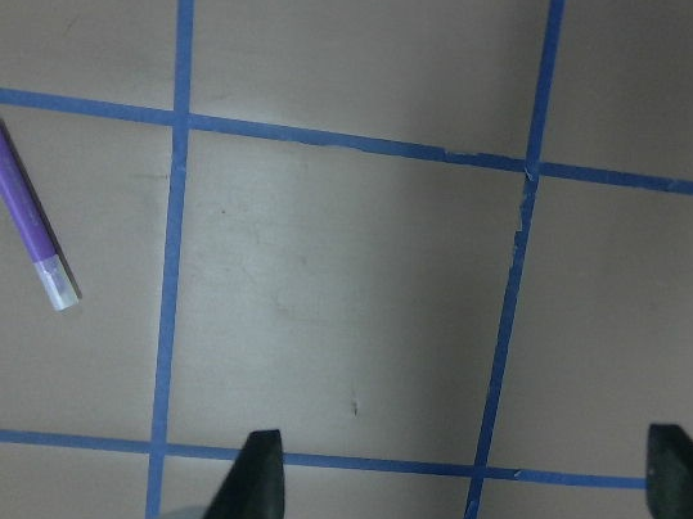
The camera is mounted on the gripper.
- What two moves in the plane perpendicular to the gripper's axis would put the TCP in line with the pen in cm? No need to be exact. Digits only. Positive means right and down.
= (-27, -5)
